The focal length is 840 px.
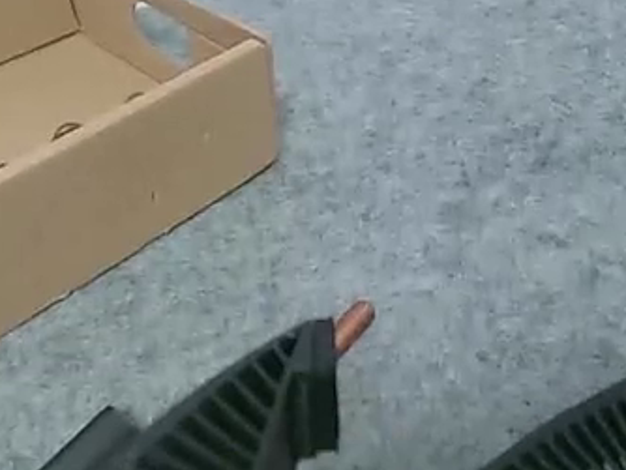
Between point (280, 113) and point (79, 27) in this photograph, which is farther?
point (79, 27)

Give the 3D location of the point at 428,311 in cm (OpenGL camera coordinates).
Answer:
(4.6, -3.1, -33.8)

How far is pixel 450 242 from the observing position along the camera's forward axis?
1.195 feet

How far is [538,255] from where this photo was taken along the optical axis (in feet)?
1.16

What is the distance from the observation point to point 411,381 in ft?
1.03

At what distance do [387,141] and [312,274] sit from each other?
9.6cm

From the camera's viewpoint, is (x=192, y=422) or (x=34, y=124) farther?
(x=34, y=124)

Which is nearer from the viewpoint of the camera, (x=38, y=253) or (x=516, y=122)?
(x=38, y=253)

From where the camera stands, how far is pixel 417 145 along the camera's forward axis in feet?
1.36

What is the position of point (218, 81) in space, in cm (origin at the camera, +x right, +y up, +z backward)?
(-3.9, 6.4, -35.6)

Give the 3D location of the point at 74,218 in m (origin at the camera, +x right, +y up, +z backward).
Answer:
(-0.093, 0.007, -0.341)

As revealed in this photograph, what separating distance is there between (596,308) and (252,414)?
255mm

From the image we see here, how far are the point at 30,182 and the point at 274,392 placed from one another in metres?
0.23

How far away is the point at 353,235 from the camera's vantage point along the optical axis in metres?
0.37

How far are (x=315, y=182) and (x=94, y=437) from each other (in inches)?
6.31

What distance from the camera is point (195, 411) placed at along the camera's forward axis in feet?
0.35

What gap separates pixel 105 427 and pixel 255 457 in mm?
206

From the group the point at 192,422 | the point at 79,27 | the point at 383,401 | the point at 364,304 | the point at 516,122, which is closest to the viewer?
the point at 192,422

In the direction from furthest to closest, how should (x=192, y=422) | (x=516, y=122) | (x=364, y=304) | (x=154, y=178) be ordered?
(x=516, y=122)
(x=154, y=178)
(x=364, y=304)
(x=192, y=422)

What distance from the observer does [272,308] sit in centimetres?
34.6

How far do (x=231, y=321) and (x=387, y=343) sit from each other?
6.3 cm

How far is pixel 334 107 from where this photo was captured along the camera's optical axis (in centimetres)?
44.3

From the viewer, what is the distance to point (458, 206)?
380 millimetres
